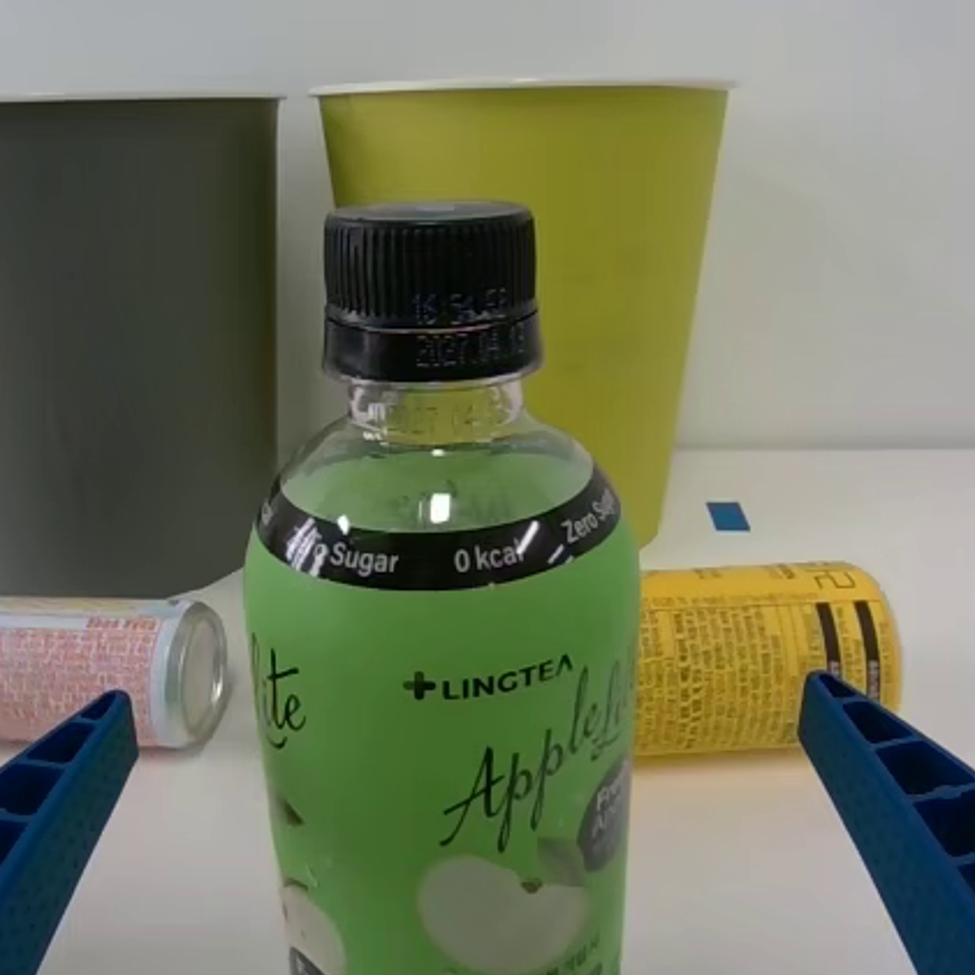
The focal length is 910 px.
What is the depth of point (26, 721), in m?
0.316
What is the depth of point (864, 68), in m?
0.503
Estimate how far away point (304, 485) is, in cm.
13.0
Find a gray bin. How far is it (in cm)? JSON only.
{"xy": [96, 341], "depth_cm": 37.4}
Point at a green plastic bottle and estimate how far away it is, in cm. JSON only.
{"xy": [443, 631], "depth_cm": 11.7}
